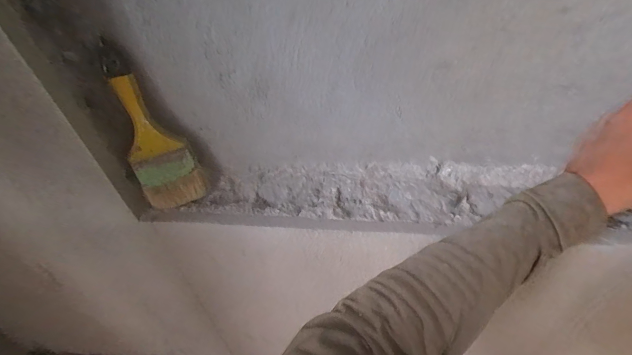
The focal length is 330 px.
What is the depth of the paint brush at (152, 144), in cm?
41.2
